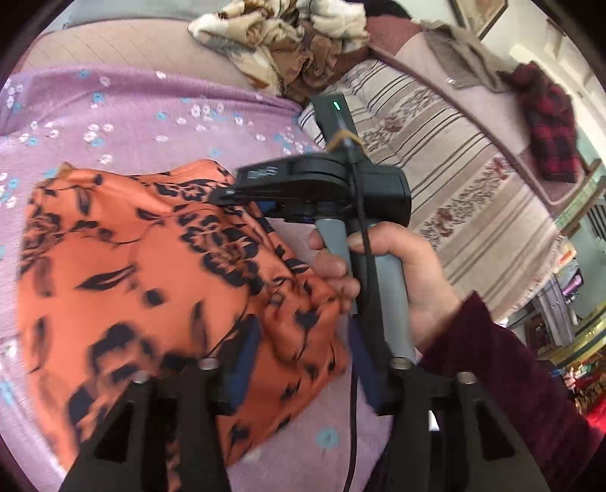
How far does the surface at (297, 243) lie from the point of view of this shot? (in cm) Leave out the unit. 29.2
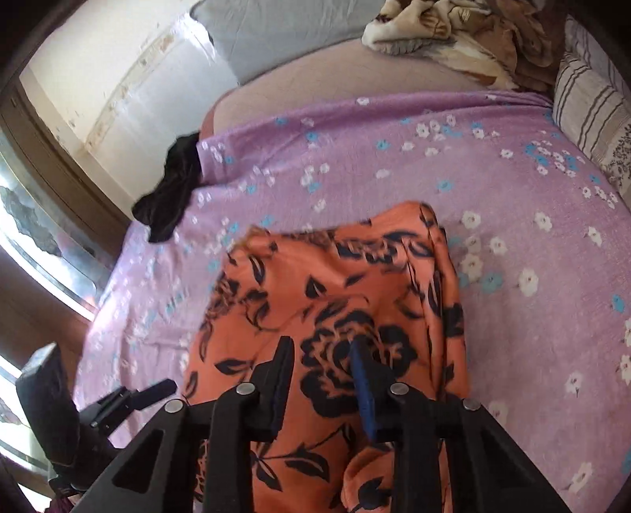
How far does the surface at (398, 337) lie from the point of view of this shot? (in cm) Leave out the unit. 14.9
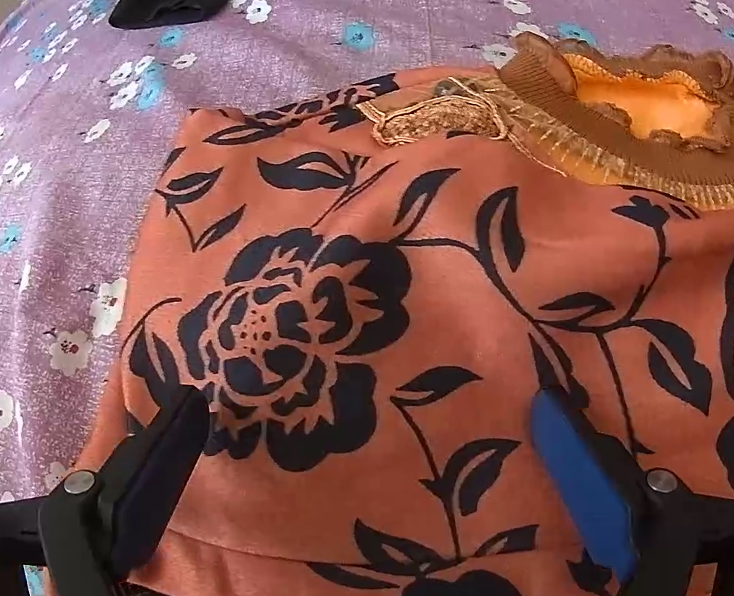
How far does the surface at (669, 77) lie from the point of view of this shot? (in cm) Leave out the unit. 17.2
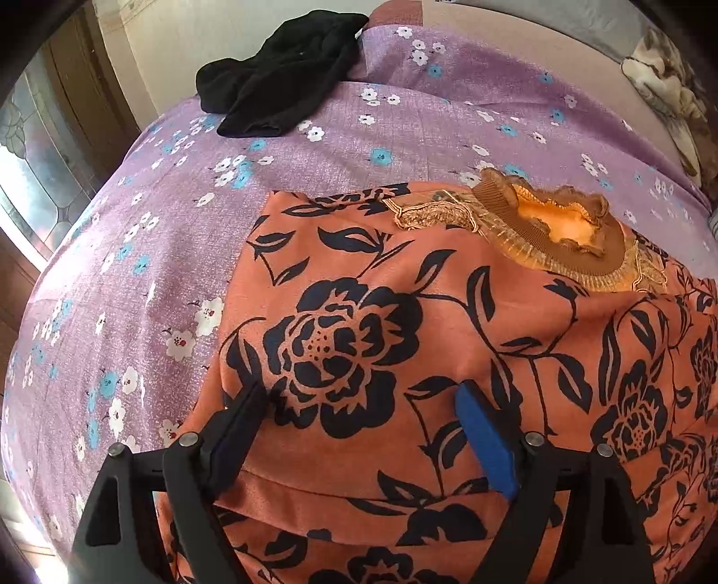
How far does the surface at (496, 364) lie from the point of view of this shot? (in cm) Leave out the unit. 10.6
